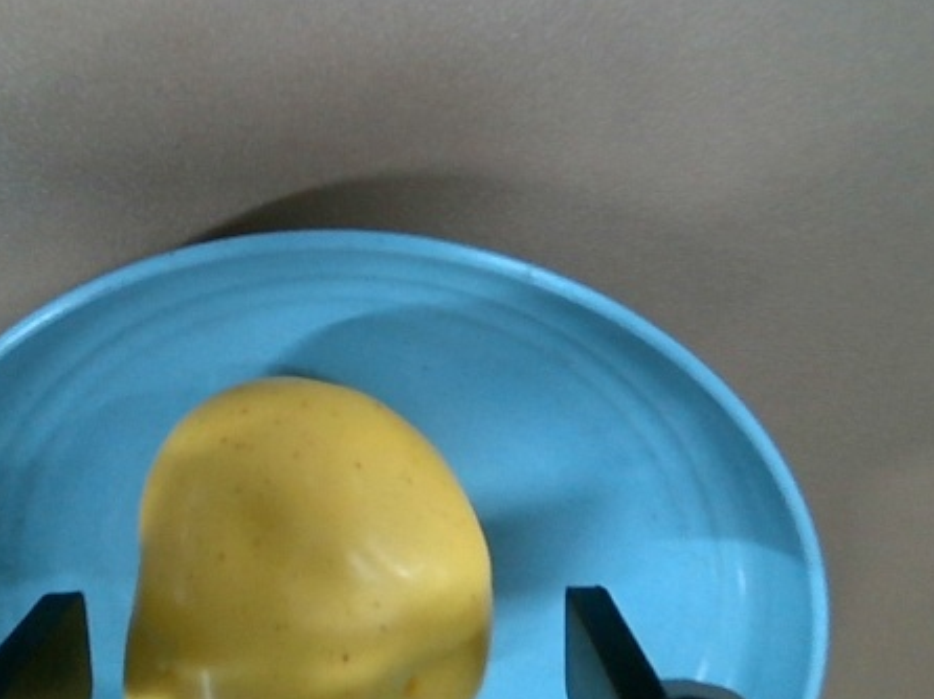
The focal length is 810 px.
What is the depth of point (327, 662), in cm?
12.9
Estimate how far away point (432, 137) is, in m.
0.158
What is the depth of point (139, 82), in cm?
15.6
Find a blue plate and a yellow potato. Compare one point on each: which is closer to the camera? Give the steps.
Blue plate: at (650, 438), depth ≈ 16.5 cm
Yellow potato: at (310, 593), depth ≈ 13.0 cm
Comparison: 13.0 < 16.5
Closer to the camera: yellow potato
